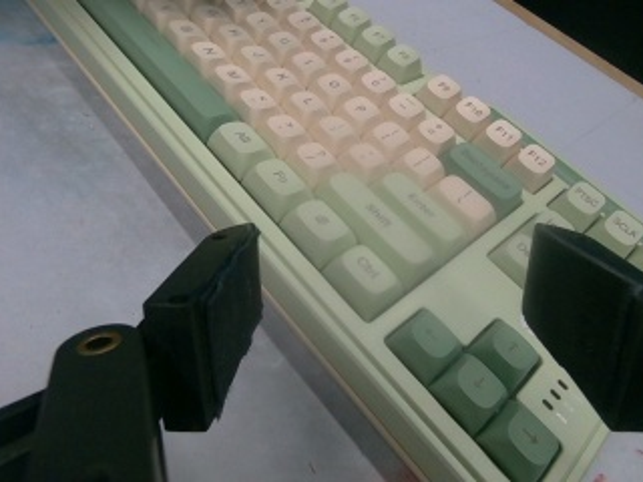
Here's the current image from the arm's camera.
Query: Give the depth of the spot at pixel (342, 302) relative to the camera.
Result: 5.5 inches
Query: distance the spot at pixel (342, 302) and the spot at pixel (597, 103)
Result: 12.2 inches
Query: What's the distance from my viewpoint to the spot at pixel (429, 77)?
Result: 8.9 inches
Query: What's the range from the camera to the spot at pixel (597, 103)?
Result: 12.8 inches
